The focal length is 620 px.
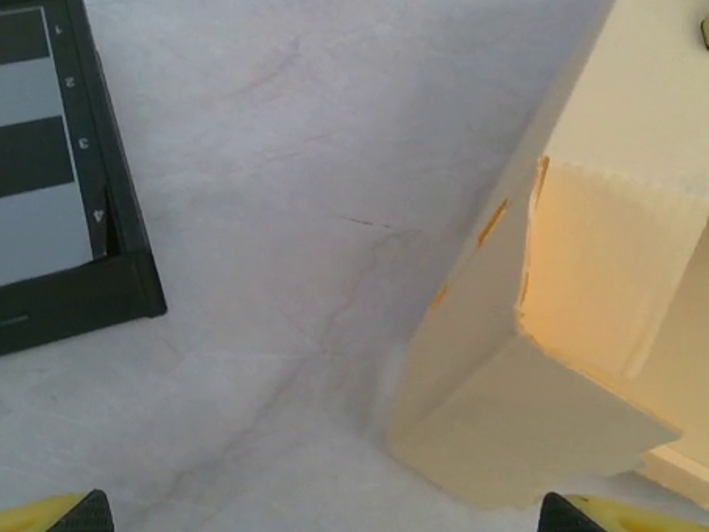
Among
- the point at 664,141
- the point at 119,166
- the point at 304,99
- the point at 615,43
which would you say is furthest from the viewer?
the point at 304,99

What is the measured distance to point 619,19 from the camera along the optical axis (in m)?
0.18

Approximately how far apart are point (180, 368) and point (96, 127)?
10.2 cm

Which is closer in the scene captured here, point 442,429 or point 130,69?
point 442,429

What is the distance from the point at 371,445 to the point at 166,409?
7.5cm

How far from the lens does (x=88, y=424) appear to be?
209 mm

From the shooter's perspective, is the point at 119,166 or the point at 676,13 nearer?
the point at 676,13

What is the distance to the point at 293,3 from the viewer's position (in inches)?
14.95

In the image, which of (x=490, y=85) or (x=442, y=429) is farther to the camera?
(x=490, y=85)

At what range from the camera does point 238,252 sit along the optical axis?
0.858ft

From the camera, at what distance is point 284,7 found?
0.38 m

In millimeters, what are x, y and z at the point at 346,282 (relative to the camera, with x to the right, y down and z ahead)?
(-3, 7, 257)

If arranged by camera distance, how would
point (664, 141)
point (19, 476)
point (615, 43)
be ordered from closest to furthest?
point (664, 141)
point (615, 43)
point (19, 476)

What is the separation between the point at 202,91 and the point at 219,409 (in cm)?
18.1

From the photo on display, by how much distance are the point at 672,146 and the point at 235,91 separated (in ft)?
0.76

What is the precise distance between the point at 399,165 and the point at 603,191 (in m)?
0.16

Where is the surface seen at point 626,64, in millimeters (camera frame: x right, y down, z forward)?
(72, -53, 169)

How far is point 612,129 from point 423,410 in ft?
0.30

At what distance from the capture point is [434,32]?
37.4 cm

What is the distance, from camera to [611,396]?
0.14m

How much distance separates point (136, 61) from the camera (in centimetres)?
33.4

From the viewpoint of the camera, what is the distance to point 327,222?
276 millimetres

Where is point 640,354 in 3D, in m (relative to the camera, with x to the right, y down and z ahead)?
(0.070, 0.022, 0.153)
